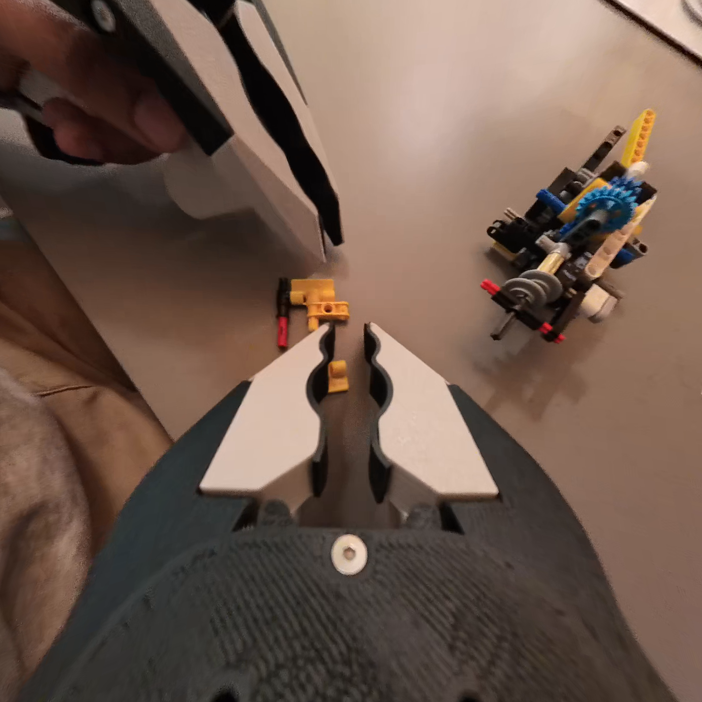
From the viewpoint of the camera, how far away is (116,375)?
0.201 m

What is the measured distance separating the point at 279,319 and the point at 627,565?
20.7 cm

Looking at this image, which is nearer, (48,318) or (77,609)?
(77,609)

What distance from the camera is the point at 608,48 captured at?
0.264 meters

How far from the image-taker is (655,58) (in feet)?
0.871

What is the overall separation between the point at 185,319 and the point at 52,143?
0.106 meters

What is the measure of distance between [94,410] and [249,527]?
6.03 inches

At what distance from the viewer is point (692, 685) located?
126 mm

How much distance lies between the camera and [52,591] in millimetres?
112

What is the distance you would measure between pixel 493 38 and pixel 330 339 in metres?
0.321

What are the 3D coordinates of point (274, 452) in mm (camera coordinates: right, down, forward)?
(-19, 25, 72)

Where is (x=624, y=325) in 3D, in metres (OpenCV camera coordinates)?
(0.166, -0.015, 0.179)

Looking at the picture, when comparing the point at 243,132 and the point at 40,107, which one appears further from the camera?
the point at 40,107

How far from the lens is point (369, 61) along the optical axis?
0.230m

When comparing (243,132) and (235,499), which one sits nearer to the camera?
(235,499)

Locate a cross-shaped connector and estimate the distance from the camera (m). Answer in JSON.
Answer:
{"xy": [327, 308], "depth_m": 0.164}

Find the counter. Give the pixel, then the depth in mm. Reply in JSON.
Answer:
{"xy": [437, 95], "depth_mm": 226}

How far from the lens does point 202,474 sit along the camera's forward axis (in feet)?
0.219

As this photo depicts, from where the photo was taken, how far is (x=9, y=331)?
0.172m
